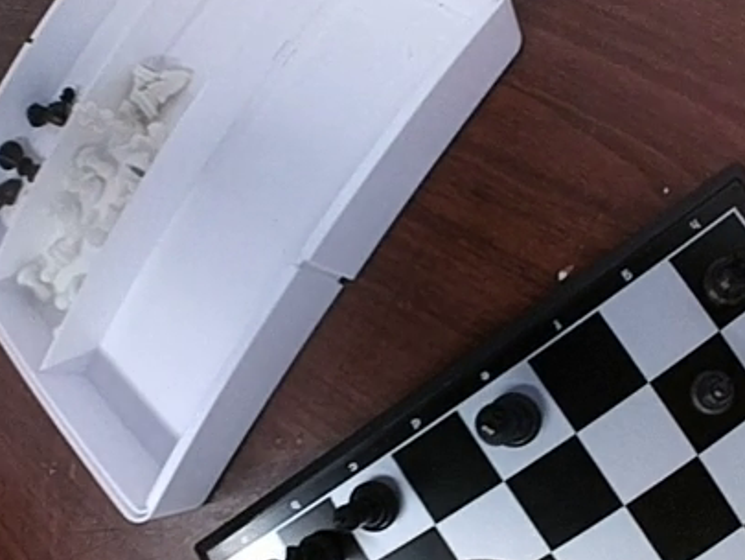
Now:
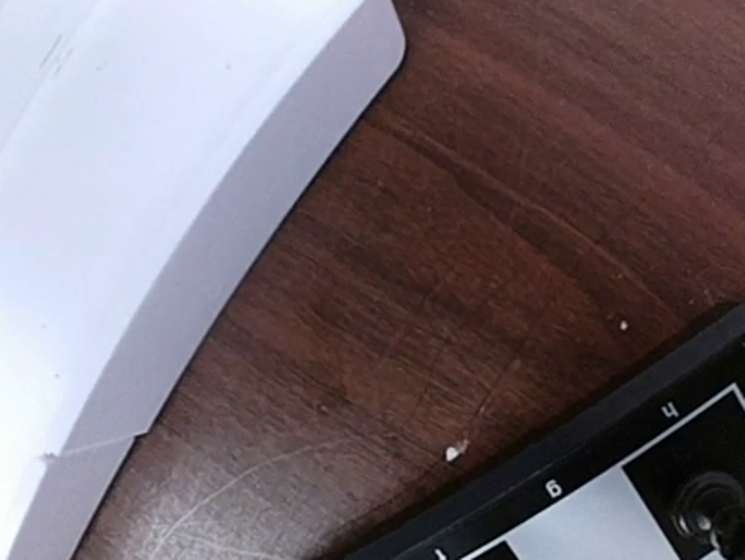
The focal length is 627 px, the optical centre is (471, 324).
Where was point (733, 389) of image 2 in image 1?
[733, 211]
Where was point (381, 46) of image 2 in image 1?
[508, 39]
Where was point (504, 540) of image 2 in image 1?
[598, 311]
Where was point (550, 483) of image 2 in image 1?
[624, 271]
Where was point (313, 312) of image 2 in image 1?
[472, 193]
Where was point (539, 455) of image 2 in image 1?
[617, 255]
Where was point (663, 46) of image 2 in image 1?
[677, 30]
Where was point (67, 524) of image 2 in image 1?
[287, 341]
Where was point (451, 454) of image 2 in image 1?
[562, 275]
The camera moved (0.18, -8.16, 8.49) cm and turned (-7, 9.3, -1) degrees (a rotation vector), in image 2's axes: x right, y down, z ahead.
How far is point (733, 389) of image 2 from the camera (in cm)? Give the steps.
Same point in image 1: (733, 211)
Lens distortion: too large to triangulate
Depth ≈ 13.5 cm
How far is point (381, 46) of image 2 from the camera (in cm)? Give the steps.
Same point in image 1: (508, 39)
Lens distortion: too large to triangulate
Depth ≈ 13.8 cm
